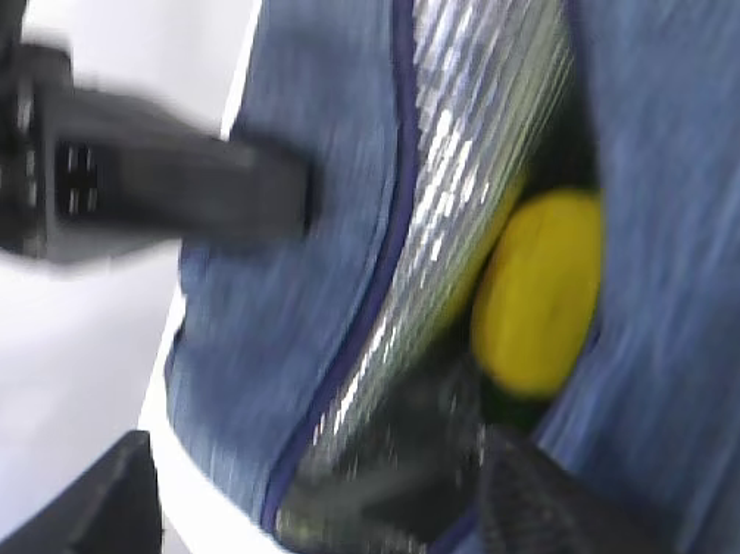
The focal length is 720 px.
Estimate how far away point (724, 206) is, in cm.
9.1
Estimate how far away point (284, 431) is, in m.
0.175
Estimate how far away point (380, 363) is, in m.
0.192
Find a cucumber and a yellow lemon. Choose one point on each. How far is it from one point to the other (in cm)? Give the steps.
Cucumber: at (400, 463), depth: about 23.9 cm
Yellow lemon: at (540, 287), depth: about 20.5 cm
Difference in the image plane: about 6.7 cm
Depth difference = 23.9 - 20.5 = 3.4 cm
Distance = sqrt(difference in the image plane^2 + depth difference^2) = sqrt(6.7^2 + 3.4^2) = 7.5 cm
